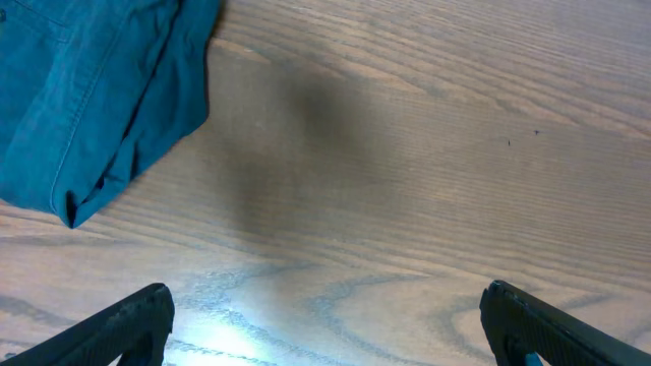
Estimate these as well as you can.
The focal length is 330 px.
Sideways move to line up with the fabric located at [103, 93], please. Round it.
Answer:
left: 0.16 meters
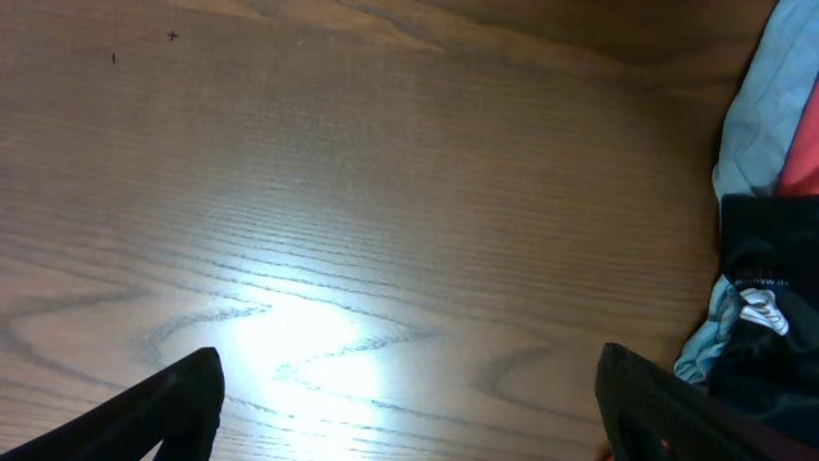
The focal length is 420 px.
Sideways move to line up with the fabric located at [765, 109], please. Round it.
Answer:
right: 0.22 meters
